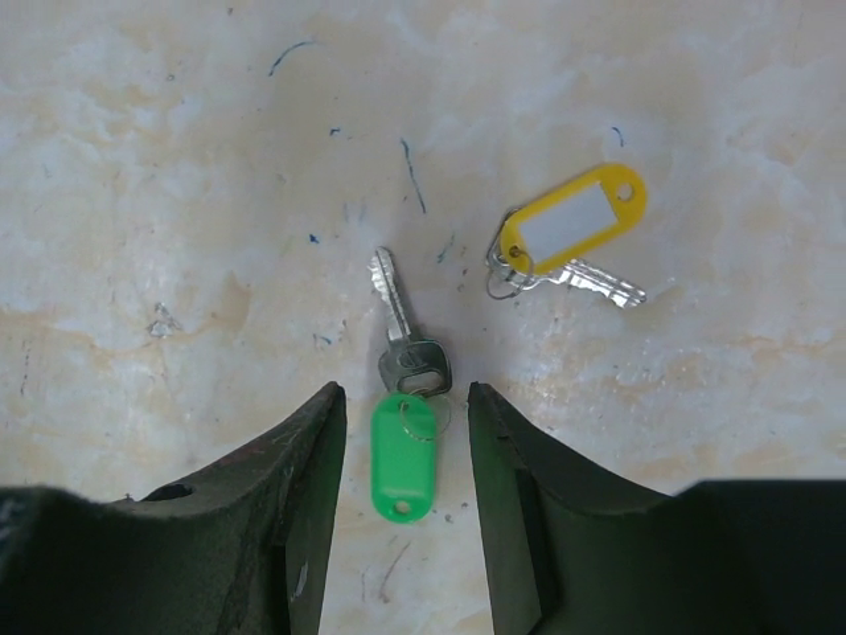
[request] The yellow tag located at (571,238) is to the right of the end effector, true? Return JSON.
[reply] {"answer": true}
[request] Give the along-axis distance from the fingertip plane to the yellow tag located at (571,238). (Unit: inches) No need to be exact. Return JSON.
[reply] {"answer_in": 2}
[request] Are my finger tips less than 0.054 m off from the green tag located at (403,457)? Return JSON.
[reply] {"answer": true}
